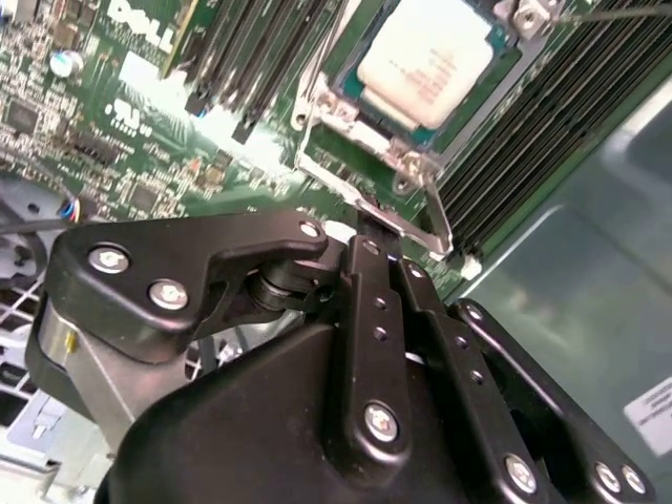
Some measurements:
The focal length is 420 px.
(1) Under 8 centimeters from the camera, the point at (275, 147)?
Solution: No
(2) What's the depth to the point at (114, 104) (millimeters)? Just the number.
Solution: 177
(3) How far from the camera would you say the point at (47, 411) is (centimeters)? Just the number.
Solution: 18.5
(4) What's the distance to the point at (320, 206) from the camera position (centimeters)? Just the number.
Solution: 20.4
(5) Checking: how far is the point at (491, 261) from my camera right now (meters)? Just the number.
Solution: 0.216
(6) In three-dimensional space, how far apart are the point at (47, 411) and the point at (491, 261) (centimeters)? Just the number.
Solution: 22.3
